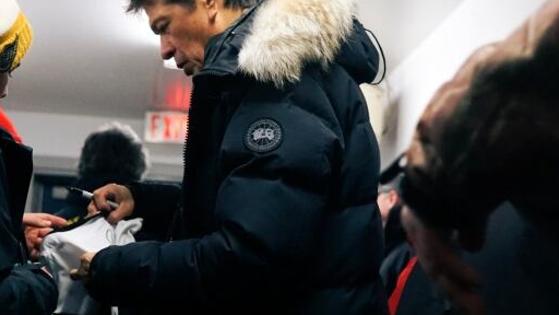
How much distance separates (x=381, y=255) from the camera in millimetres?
1195

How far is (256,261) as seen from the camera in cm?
102

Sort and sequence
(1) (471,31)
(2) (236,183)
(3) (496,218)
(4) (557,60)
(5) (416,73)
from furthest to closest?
(5) (416,73), (1) (471,31), (3) (496,218), (2) (236,183), (4) (557,60)

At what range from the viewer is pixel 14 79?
17.3 ft

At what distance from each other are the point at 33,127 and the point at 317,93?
5.51m

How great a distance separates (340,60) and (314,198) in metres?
0.28

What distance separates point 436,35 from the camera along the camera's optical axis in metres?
3.99

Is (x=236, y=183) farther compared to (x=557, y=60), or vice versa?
(x=236, y=183)

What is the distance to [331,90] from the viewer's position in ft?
3.96

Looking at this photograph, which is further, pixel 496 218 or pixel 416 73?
pixel 416 73

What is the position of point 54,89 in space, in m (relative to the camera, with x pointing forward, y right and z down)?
(5.45, -1.65, -0.50)

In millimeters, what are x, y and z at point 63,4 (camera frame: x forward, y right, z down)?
(3860, -1119, -791)

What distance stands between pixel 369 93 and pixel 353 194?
2.86 m

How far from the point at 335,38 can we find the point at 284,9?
0.09 m

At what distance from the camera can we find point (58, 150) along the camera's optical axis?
6.27 metres

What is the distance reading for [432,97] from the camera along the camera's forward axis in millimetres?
551

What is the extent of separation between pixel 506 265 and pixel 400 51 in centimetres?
319

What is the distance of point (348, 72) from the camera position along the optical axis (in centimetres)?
127

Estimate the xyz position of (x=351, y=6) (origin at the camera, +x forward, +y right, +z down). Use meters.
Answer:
(1.24, 0.12, -0.25)

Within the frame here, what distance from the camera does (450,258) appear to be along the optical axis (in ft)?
1.81

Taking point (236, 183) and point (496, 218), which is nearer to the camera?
point (236, 183)

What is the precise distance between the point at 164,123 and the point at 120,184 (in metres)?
4.23

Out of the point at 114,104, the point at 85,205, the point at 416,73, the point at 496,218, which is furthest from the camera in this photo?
the point at 114,104
